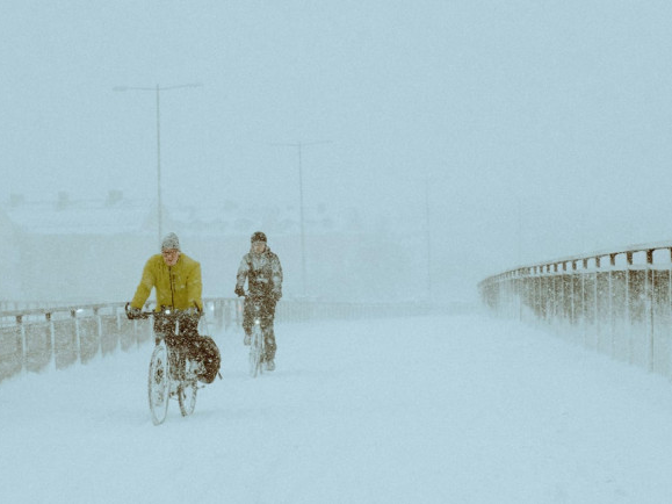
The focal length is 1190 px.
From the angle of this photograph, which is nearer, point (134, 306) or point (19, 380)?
point (134, 306)

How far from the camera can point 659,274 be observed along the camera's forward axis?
37.3 feet

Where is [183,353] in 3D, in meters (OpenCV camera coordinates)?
(-1.37, 0.92, 10.79)

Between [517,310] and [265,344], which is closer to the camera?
[265,344]

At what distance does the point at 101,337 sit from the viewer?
19373 mm

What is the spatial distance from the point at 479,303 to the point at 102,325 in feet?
99.8

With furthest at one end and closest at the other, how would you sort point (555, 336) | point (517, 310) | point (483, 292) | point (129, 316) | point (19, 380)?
point (483, 292), point (517, 310), point (555, 336), point (19, 380), point (129, 316)

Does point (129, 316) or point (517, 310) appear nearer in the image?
point (129, 316)

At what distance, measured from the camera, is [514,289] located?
93.9 feet

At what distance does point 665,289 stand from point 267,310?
6184mm

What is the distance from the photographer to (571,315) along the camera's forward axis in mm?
17689

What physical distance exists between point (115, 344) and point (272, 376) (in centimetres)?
596

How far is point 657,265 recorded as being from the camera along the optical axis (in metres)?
11.5

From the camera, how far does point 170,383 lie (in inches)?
412

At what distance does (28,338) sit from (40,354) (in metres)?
0.53

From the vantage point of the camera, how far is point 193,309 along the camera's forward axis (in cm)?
1056

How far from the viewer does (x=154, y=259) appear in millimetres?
10445

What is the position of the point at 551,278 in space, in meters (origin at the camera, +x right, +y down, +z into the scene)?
(3.68, 0.45, 20.39)

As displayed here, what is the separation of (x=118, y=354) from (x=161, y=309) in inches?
402

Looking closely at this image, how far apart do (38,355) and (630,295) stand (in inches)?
299

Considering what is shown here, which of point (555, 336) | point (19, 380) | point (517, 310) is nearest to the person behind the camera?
point (19, 380)

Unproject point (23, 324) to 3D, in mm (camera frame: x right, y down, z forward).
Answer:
(-3909, 908, 14959)

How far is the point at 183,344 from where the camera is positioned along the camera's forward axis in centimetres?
1077
